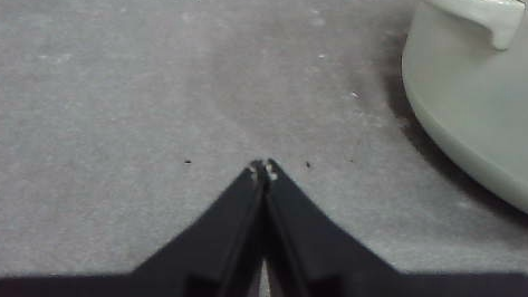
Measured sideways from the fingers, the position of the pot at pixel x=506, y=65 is 118 millimetres right.
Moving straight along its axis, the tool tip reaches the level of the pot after 118 millimetres.
